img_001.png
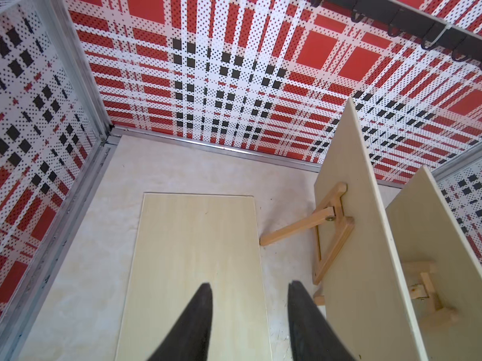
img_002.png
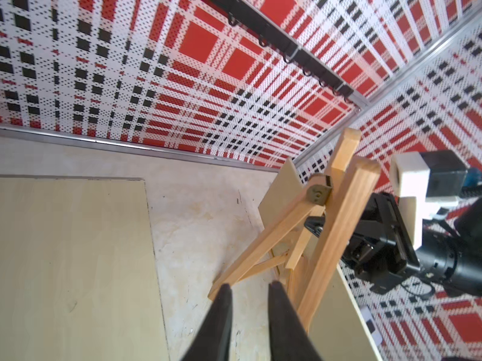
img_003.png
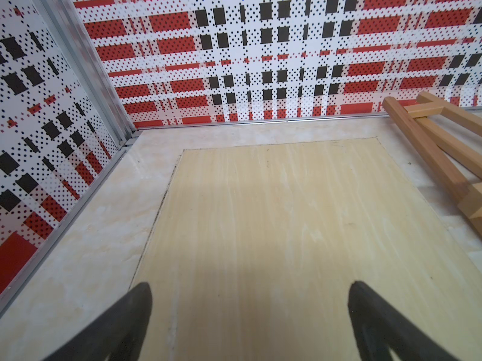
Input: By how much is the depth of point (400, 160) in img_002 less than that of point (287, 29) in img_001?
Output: 24.0 cm
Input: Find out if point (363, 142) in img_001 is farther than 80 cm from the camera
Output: No
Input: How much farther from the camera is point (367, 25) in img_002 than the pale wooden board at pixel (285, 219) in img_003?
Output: 28.6 cm
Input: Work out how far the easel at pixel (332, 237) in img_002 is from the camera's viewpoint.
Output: 14.5 cm
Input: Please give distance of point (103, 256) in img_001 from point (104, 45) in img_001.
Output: 43.6 cm
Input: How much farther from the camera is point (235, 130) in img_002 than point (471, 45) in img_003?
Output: 40.9 cm
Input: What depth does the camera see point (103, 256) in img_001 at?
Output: 45.8 cm
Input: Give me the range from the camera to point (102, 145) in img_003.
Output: 43.7 cm
